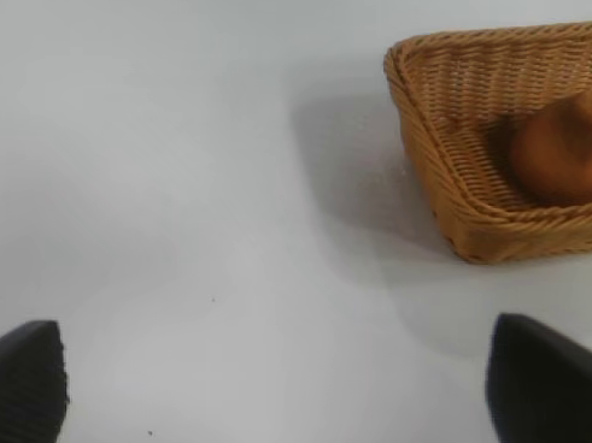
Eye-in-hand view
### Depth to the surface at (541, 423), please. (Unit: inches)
Its depth is about 4.1 in.

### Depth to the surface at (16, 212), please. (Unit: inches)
Its depth is about 18.2 in.

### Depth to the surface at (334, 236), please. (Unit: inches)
Its depth is about 18.4 in.

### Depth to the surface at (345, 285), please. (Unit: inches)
Its depth is about 17.3 in.

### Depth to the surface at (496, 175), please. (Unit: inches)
Its depth is about 19.6 in.

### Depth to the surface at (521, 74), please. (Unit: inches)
Its depth is about 20.4 in.

